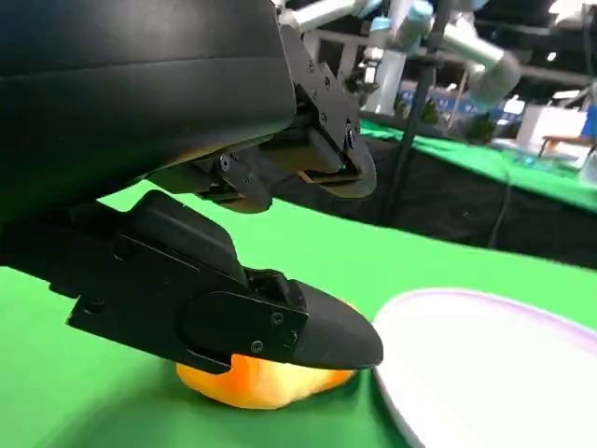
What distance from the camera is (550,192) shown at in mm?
733

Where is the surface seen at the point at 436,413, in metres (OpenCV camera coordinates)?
(0.064, 0.092, 0.176)

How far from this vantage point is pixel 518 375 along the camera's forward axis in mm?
216

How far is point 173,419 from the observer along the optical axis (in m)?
0.151

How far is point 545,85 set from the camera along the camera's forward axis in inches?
179.37

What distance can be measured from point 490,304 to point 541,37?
18.194ft

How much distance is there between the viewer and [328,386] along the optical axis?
176 mm

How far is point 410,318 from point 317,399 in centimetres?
9.3

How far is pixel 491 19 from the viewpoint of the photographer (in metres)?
4.520

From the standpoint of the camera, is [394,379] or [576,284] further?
[576,284]

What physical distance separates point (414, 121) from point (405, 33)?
771mm

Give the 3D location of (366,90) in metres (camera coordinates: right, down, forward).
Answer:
(0.256, -0.555, 1.500)

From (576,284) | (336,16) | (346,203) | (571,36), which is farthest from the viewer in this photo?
(571,36)

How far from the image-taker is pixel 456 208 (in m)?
0.780

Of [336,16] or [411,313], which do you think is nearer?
[411,313]

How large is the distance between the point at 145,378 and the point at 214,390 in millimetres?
40

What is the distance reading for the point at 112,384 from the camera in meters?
0.163

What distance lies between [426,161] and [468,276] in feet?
1.477

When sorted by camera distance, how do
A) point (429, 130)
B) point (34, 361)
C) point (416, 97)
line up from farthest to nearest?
1. point (429, 130)
2. point (416, 97)
3. point (34, 361)

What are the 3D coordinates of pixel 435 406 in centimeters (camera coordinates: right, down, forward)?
(6.5, 9.0, 18.1)

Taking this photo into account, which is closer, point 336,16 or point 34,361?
point 34,361

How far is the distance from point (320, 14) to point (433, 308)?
1.502m

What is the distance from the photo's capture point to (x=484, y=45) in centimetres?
126.2
